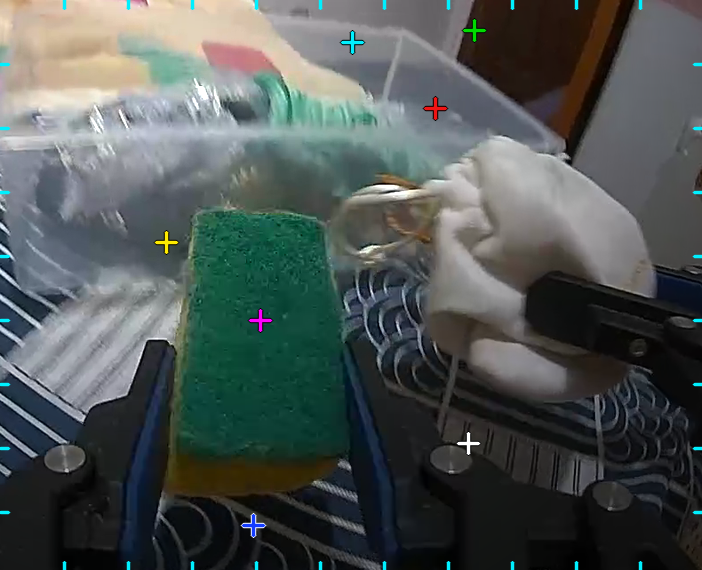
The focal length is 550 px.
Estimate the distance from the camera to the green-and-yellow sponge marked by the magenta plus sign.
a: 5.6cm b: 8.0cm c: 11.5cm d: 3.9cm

c

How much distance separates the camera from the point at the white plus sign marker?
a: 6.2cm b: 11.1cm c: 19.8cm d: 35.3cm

c

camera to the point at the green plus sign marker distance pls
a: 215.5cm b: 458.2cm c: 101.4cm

a

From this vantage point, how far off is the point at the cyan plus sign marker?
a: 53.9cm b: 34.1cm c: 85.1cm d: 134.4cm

b

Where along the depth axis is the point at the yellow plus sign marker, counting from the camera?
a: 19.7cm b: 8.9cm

a

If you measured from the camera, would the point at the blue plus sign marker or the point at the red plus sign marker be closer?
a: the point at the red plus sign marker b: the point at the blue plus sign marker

b

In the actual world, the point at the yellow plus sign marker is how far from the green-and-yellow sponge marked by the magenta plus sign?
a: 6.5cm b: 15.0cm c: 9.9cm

c

